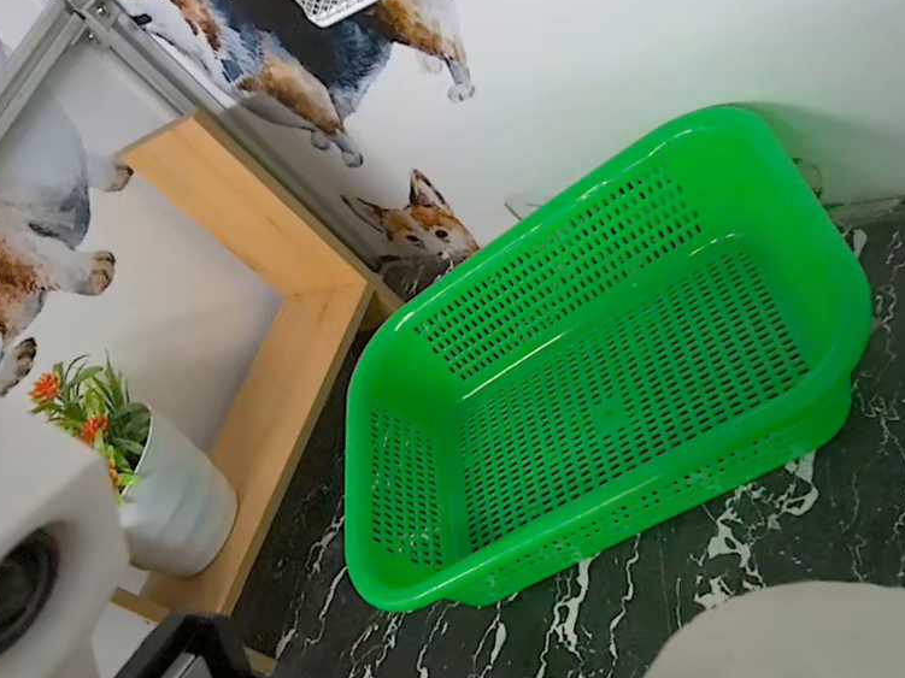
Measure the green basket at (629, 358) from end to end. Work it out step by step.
True size ≈ 38.0 cm
Endpoints: (346, 537), (834, 227)
Apparent size = √((834 - 346)² + (537 - 227)²) = 578 px
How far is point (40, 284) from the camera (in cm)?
77.2
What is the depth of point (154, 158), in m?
0.787
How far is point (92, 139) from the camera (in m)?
0.804
